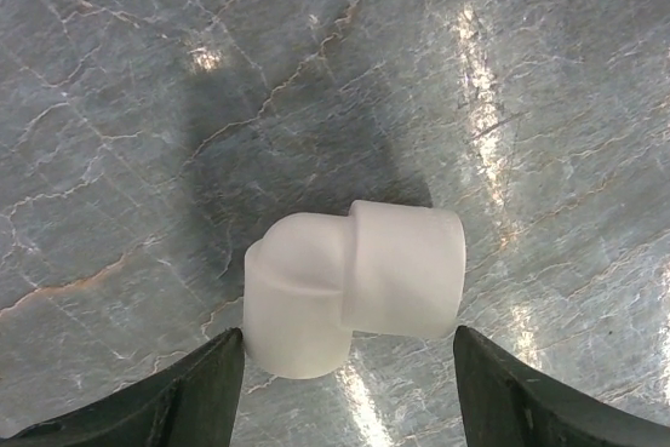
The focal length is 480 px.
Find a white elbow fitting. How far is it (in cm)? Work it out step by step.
Position in the image: (379, 270)
Edges: (244, 308), (465, 262)
Size in pixels = sqrt((465 - 244)^2 + (308 - 262)^2) = 226 px
Real size ≈ 6.2 cm
Distance from the camera = focal length * real size / size in pixels = 480 * 6.2 / 226 = 13.2 cm
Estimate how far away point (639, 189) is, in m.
0.150
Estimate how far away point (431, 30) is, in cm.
12.4
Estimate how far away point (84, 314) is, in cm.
15.9
